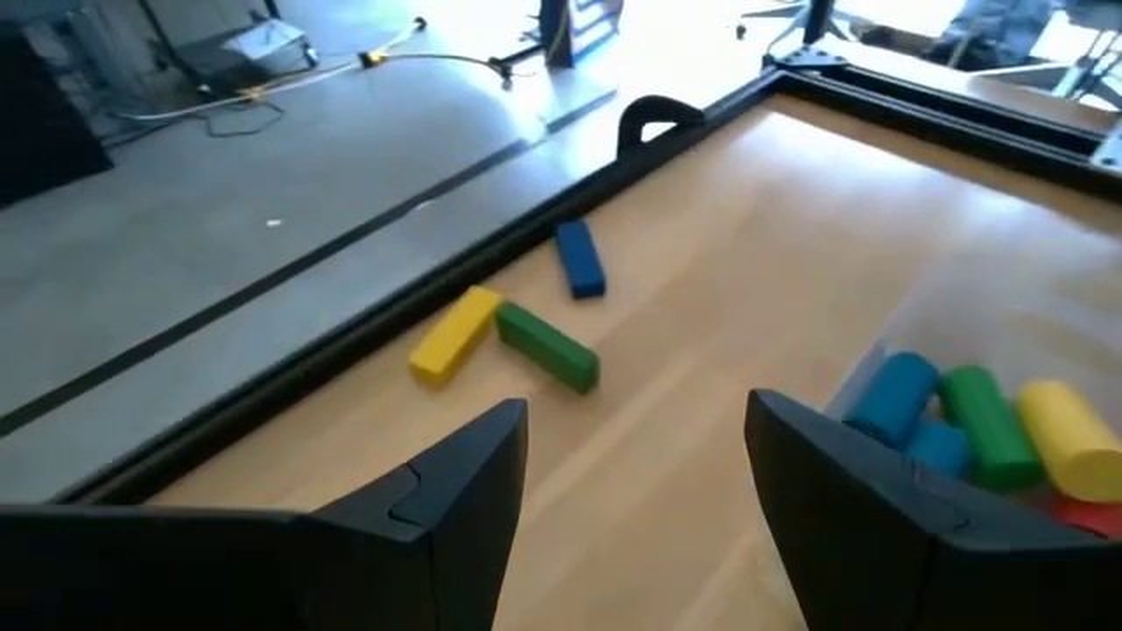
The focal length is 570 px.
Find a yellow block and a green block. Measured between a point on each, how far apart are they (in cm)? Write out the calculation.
Yellow block: at (446, 347), depth ≈ 35.8 cm
Green block: at (570, 361), depth ≈ 33.9 cm
Difference in the image plane ≈ 7.9 cm
Depth difference = 35.8 − 33.9 = 1.9 cm
Distance = √(difference in the image plane² + depth difference²) = √(7.9² + 1.9²) = 8.1 cm
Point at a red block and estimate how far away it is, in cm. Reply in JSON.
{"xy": [1096, 517], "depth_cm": 25.2}
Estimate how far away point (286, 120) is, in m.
2.479
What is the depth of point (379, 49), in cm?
299.3
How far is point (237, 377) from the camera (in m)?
1.473
